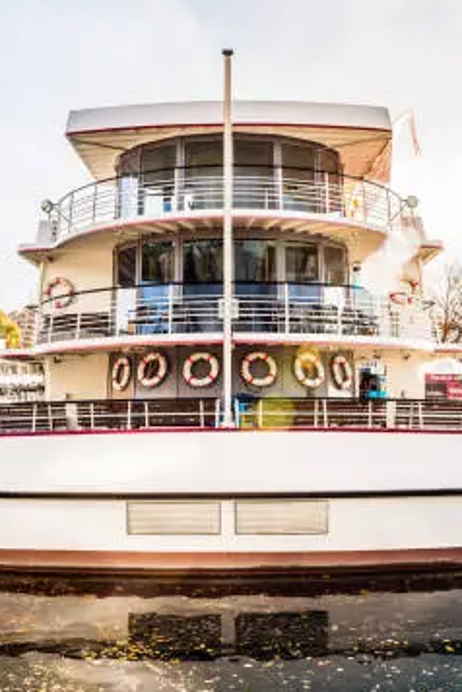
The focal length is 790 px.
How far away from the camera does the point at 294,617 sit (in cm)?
1102

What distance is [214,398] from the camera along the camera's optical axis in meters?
15.3

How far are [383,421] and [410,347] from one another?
7.81ft

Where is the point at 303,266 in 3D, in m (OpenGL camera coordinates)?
(1.52, 1.64, -16.73)

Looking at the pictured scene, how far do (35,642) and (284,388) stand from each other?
24.1ft

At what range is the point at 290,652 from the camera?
9530 millimetres

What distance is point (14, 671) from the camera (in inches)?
353

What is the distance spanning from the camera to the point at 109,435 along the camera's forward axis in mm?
12841

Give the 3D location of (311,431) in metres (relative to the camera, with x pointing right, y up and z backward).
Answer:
(1.32, -1.40, -12.80)

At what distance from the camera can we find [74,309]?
17249 millimetres

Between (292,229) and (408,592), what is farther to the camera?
(292,229)

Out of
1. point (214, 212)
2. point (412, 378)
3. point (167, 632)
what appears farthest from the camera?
point (412, 378)

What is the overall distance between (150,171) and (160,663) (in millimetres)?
10918

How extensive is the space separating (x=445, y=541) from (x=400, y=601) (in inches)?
80.4

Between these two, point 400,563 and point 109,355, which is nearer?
point 400,563

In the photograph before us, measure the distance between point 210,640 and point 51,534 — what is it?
4363 millimetres

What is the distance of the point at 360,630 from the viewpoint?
10.4m

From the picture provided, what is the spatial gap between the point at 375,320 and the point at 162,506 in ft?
20.6

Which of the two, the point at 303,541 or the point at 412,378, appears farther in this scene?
the point at 412,378

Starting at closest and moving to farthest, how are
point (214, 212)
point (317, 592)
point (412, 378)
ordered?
point (317, 592) < point (214, 212) < point (412, 378)

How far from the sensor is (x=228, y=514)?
41.8ft

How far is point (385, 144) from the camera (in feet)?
58.6

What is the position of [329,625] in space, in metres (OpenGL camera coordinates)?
(1.37, -3.90, -10.63)
